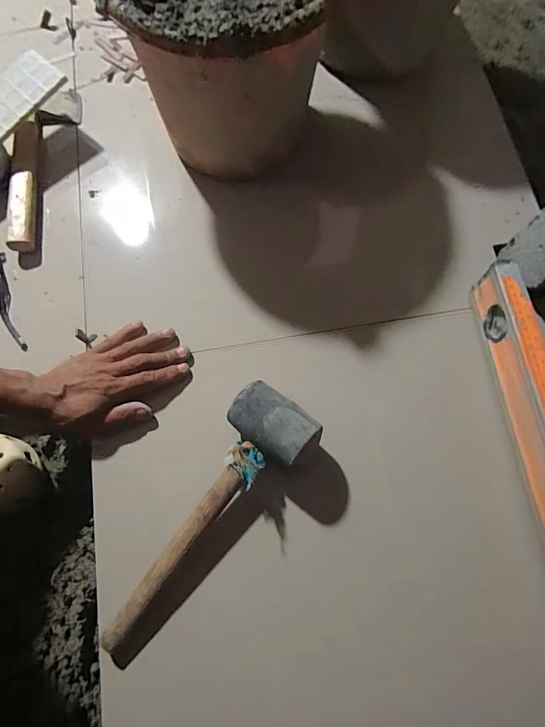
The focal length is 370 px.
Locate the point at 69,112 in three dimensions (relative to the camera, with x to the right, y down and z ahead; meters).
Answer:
(-0.296, -0.353, 0.584)

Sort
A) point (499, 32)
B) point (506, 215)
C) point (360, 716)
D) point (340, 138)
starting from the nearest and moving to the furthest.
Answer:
1. point (360, 716)
2. point (506, 215)
3. point (340, 138)
4. point (499, 32)

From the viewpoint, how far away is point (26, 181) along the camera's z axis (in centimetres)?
52.8

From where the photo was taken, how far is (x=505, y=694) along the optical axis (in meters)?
0.359

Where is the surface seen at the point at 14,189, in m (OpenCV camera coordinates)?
(-0.339, -0.220, 0.512)

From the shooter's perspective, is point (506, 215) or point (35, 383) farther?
point (506, 215)

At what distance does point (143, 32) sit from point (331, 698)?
0.725 m

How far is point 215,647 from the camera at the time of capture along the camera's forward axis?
0.458 meters

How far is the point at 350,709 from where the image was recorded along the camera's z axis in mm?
396

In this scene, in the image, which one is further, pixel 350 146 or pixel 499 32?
pixel 499 32

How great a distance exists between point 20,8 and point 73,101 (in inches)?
9.14

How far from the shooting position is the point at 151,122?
1.961 ft

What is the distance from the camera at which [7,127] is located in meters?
0.512

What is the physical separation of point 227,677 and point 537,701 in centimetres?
34.4

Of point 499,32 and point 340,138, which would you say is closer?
point 340,138

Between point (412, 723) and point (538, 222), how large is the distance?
57.1 cm

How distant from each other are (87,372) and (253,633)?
41.2cm

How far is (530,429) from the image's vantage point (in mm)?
395

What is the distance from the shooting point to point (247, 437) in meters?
0.385

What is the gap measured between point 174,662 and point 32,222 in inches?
24.06

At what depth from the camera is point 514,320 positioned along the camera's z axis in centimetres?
40.6

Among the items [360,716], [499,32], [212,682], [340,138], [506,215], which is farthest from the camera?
[499,32]

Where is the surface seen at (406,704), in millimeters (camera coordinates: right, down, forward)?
(153, 394, 384)
